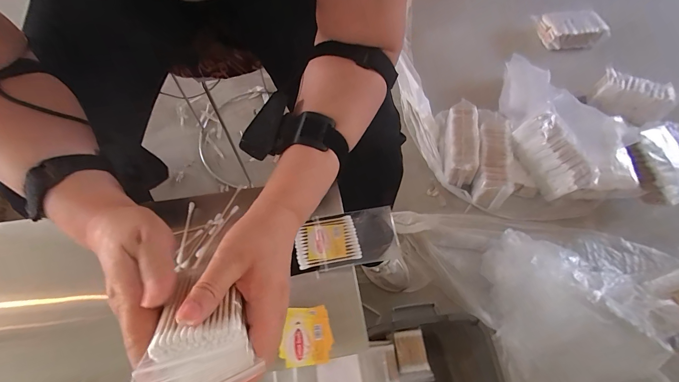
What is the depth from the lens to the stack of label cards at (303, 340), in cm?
32.8
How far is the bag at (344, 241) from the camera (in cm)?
37.6
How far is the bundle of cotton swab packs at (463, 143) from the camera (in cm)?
89.7
